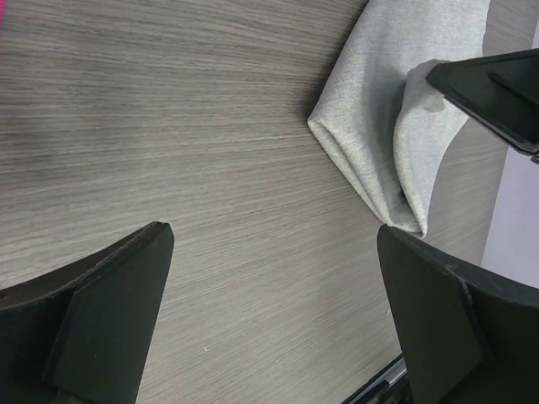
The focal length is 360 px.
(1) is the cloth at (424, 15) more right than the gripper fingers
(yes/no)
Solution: Yes.
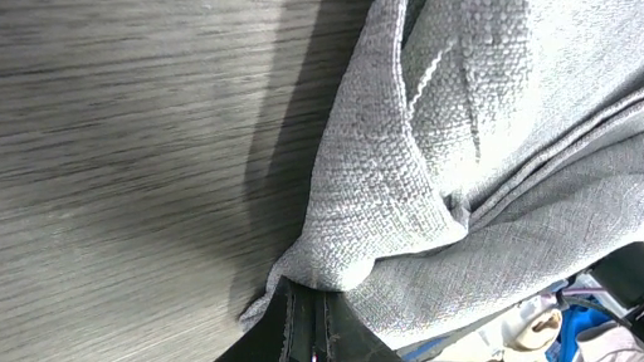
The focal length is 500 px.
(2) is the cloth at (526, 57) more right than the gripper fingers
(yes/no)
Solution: Yes.
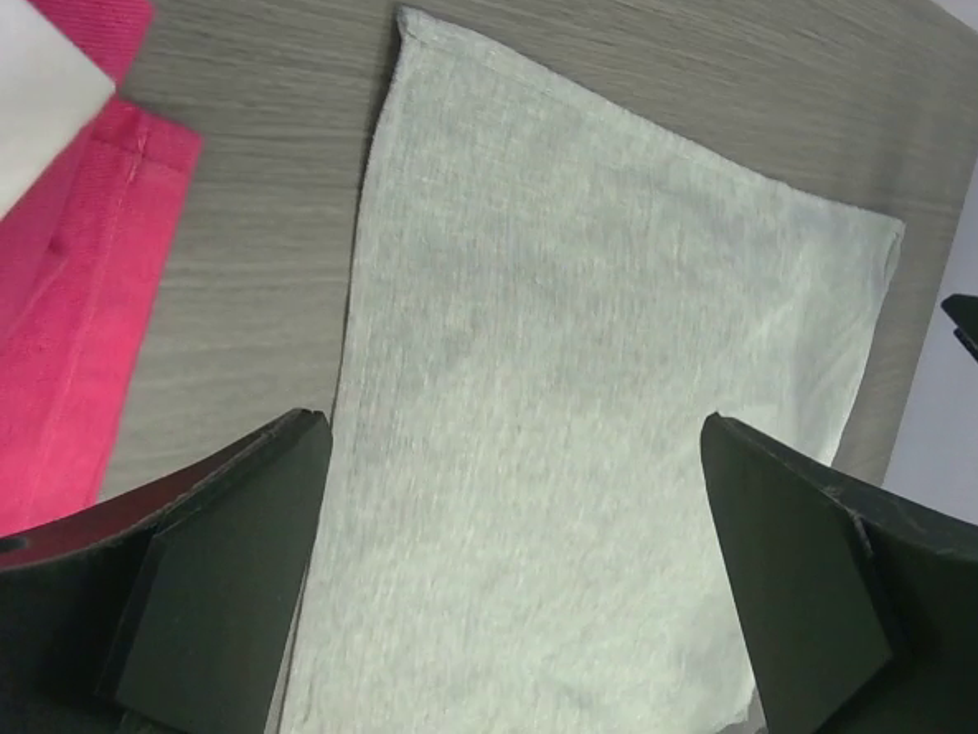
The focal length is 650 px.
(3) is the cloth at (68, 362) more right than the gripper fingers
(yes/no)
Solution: No.
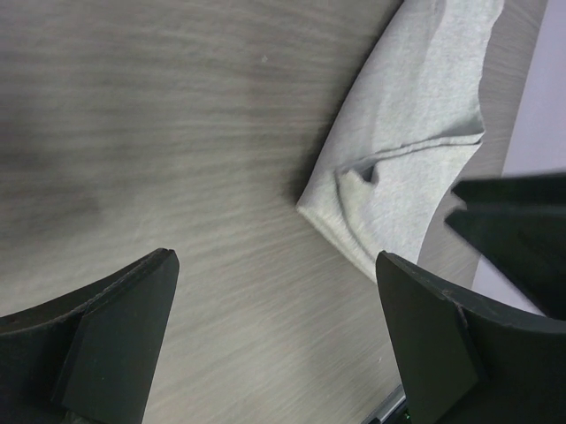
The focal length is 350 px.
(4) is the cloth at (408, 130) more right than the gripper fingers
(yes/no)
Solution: Yes.
